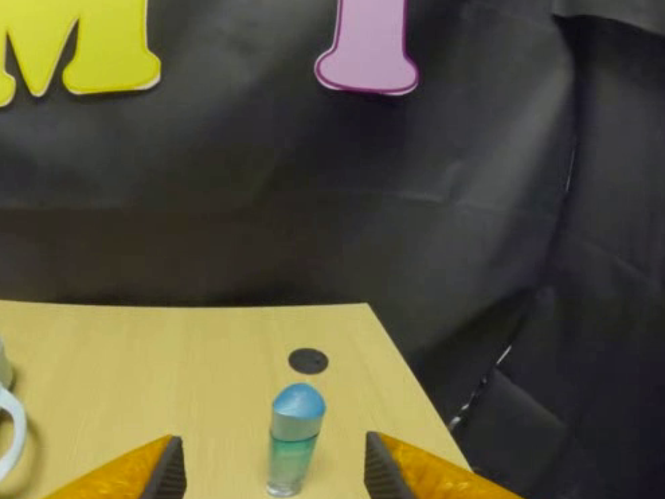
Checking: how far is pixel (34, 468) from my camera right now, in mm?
Approx. 307 mm.
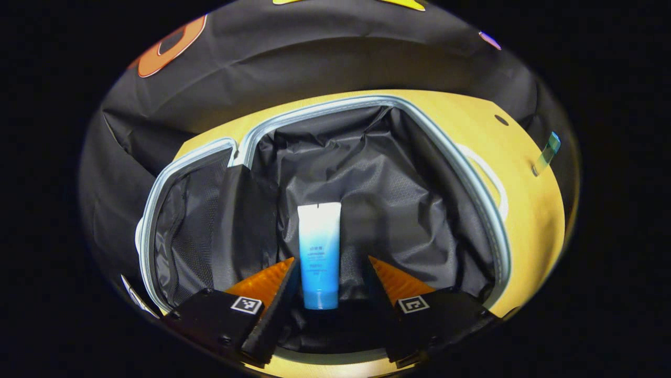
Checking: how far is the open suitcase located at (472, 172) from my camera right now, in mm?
Approx. 118 mm.
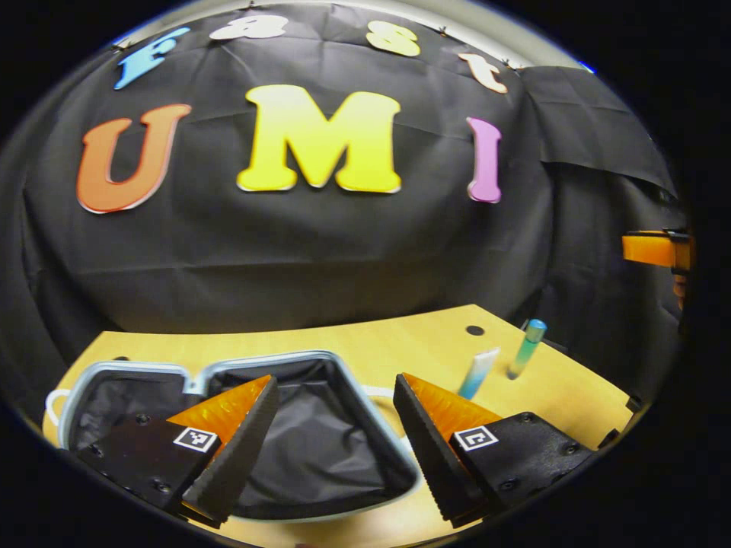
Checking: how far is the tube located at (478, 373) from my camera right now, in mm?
Approx. 271 mm.
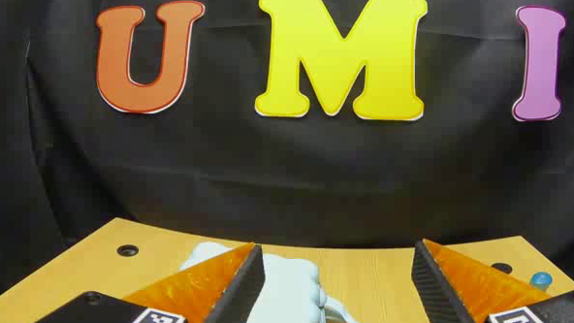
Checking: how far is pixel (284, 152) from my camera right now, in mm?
Approx. 619 mm.
